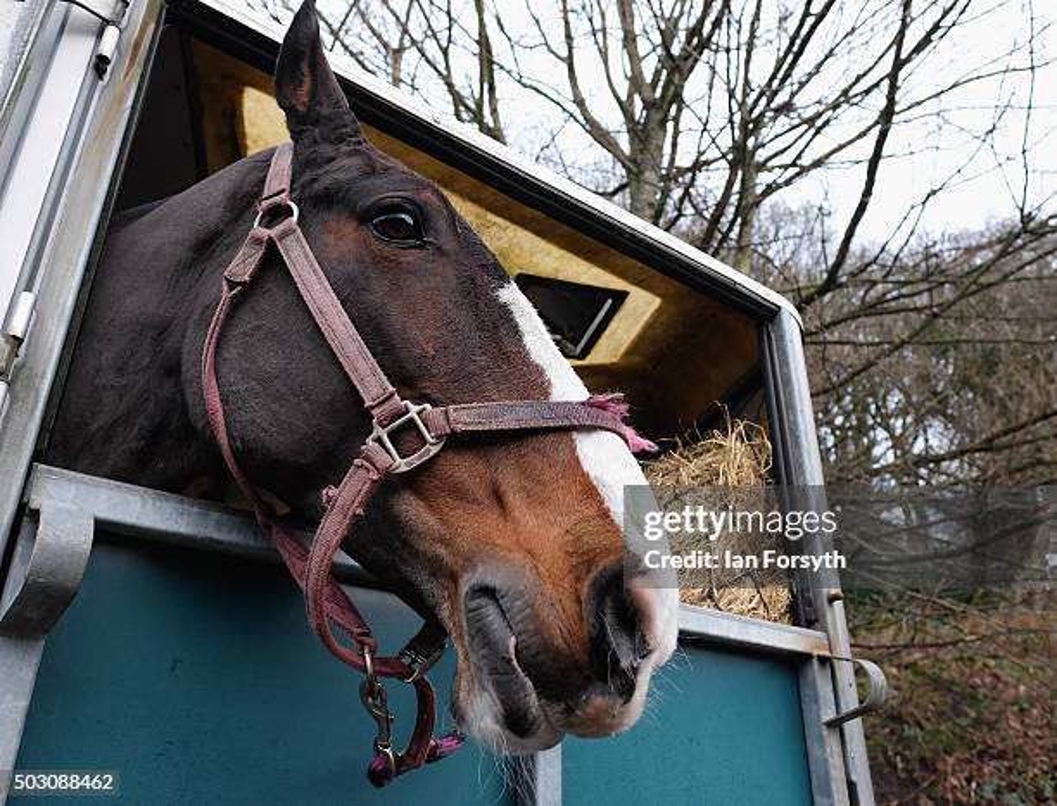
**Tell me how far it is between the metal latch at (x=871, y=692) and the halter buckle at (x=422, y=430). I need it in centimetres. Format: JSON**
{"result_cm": 74.6}

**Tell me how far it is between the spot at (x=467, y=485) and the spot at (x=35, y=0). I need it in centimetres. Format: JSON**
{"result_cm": 61.0}

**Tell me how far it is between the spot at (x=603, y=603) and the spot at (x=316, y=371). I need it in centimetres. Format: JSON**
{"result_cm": 35.8}

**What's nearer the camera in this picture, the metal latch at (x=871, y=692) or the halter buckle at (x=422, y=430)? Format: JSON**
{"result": "halter buckle"}

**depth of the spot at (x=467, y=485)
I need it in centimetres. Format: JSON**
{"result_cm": 112.9}

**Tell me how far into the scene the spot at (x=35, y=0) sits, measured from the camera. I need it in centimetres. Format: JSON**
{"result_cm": 121.4}

